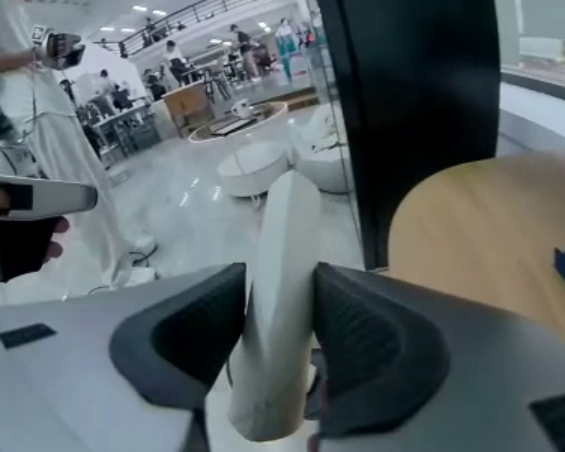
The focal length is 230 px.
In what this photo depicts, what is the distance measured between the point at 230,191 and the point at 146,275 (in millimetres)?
634

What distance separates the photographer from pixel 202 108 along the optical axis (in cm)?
317.1

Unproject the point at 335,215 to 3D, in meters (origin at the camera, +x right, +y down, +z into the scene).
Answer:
(0.237, -0.042, 1.012)

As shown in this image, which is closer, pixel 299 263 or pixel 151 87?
pixel 299 263

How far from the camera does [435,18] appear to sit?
0.853 feet

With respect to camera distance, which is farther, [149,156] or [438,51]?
[149,156]

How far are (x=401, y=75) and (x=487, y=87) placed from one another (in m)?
0.219

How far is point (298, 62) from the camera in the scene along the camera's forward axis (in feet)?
8.784

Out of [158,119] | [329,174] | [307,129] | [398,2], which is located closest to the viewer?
[398,2]

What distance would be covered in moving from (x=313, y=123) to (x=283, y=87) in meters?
2.322

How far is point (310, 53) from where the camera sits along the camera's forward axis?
1.850 meters

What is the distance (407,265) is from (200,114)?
3.847 metres

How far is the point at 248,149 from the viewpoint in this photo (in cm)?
138.6

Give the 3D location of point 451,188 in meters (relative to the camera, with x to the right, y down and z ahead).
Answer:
(0.273, -0.045, 0.319)

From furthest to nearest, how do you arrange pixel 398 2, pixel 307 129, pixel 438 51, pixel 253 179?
pixel 307 129, pixel 253 179, pixel 438 51, pixel 398 2

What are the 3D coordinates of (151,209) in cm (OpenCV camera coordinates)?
(-99.8, -8.4, 161.3)

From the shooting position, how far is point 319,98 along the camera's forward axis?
7.916ft

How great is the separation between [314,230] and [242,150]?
140.1cm

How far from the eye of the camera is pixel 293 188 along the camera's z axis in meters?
0.110

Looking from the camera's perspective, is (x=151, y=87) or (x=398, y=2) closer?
(x=398, y=2)

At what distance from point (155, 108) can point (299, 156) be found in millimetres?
3495

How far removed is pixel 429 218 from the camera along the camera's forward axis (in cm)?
29.7

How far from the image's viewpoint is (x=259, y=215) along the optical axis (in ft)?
3.900
